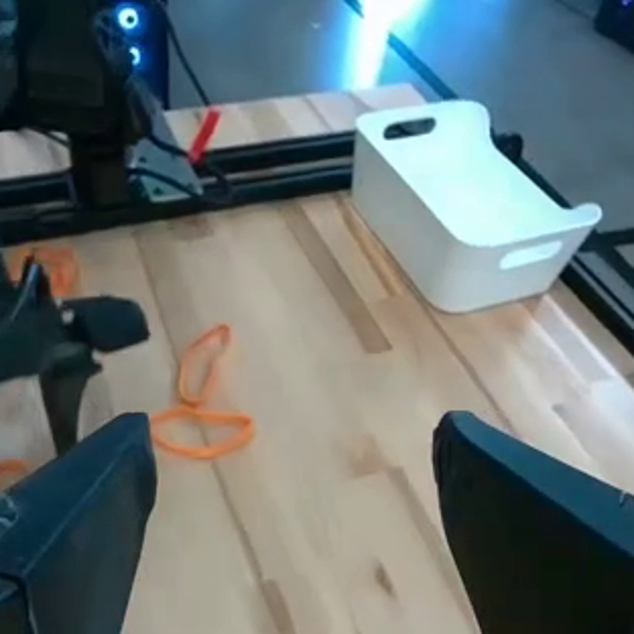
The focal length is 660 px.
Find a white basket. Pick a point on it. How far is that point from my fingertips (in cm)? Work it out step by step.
Where the fingertips would meet: at (307, 448), depth ≈ 10.9 cm
White basket: at (482, 238), depth ≈ 49.5 cm
Ahead = object depth - fingertip depth = 49.5 - 10.9 = 38.6 cm
Right of the fingertips ≈ 16.9 cm
Down from the fingertips ≈ -9.1 cm
Distance = √(ahead² + right² + down²) = √(38.6² + 16.9² + (-9.1)²) = 43.1 cm
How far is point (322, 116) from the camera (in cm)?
75.2
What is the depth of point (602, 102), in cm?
264.0
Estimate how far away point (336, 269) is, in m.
0.580
